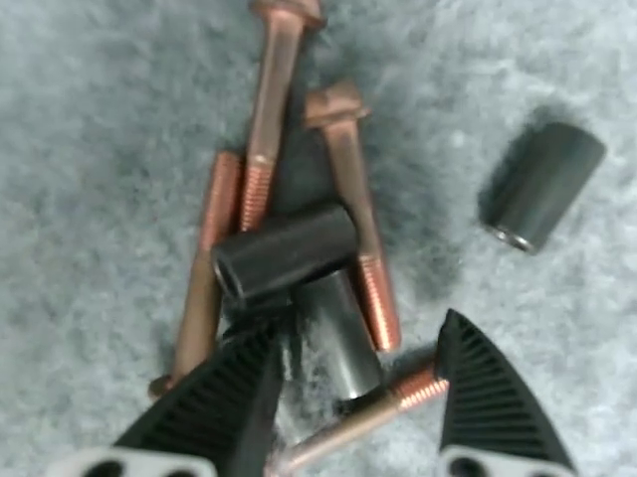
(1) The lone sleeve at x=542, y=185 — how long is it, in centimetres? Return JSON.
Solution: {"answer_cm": 3.4}
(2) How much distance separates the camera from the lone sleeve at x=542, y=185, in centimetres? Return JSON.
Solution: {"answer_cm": 11.6}
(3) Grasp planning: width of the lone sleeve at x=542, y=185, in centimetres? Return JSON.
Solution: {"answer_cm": 2.1}
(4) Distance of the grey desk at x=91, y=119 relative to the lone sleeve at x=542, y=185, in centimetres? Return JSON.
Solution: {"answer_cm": 11.7}
